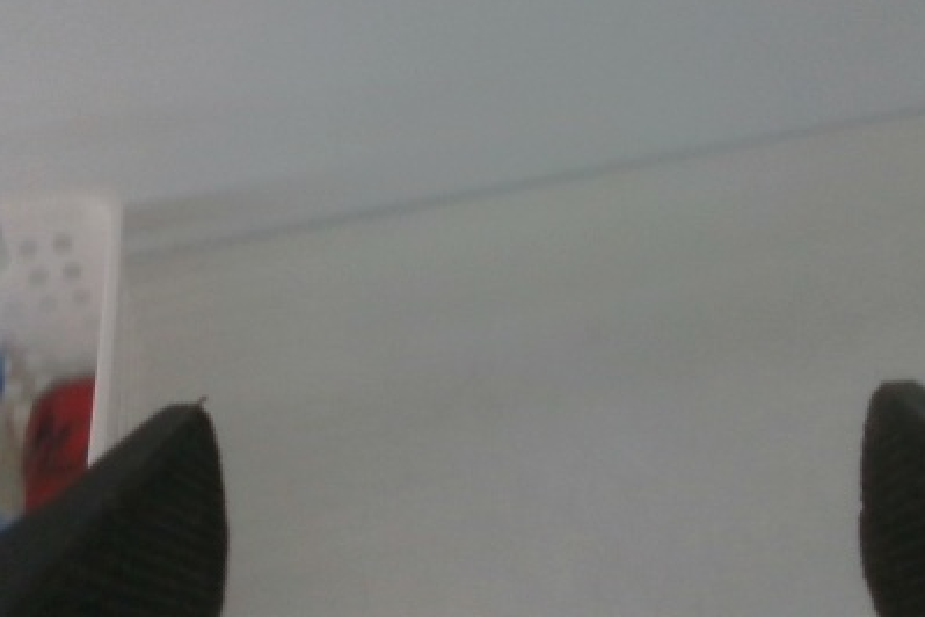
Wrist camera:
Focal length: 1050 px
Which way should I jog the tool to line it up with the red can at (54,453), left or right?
Left
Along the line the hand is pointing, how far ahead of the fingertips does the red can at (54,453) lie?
About 0.306 meters
